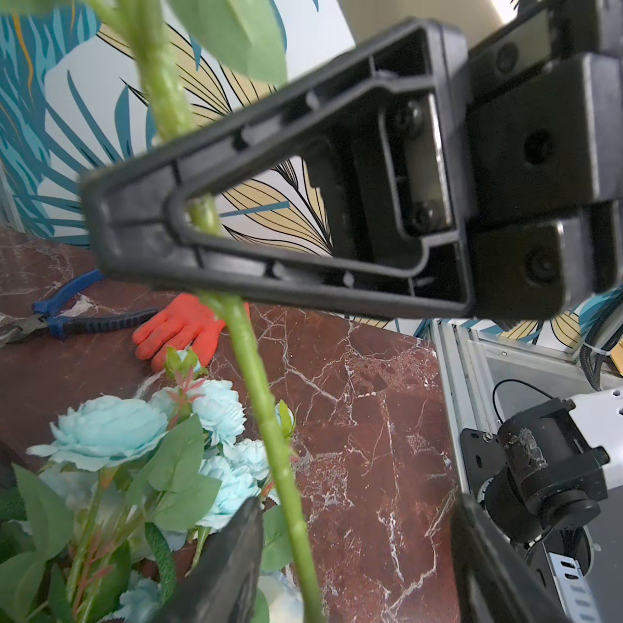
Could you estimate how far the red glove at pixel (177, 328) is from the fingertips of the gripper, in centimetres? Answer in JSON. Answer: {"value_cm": 43.3}
